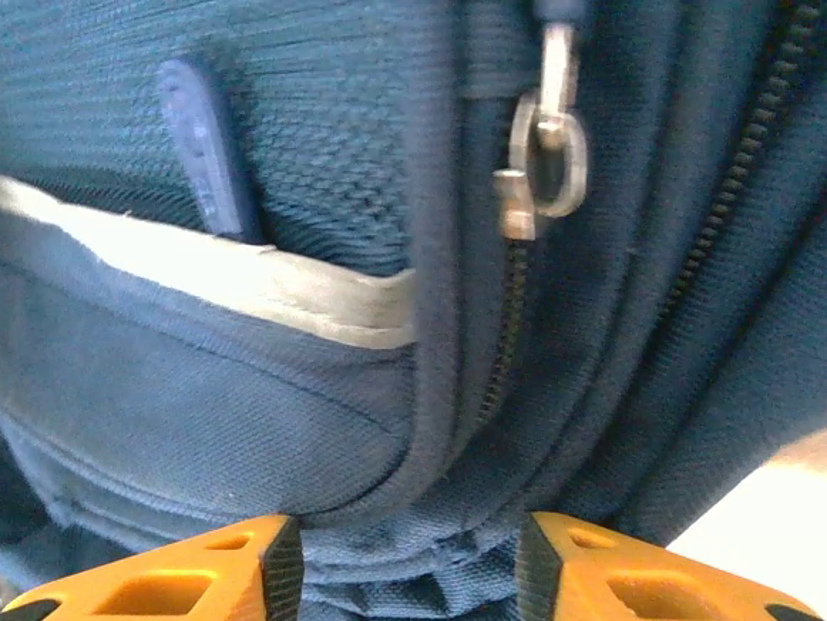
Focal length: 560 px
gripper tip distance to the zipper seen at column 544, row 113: 0.070 metres
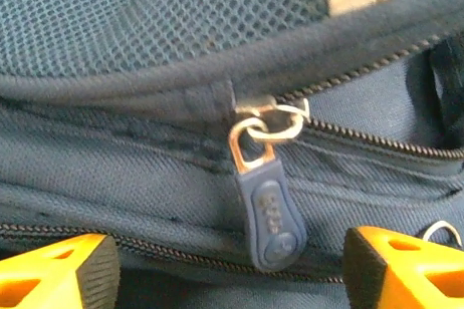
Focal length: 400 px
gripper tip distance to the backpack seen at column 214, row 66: 0.047 metres
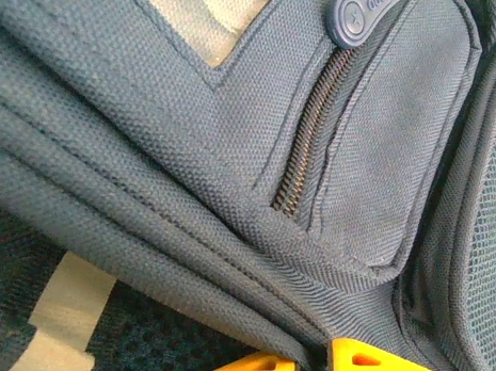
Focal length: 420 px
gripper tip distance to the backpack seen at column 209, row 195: 0.045 metres
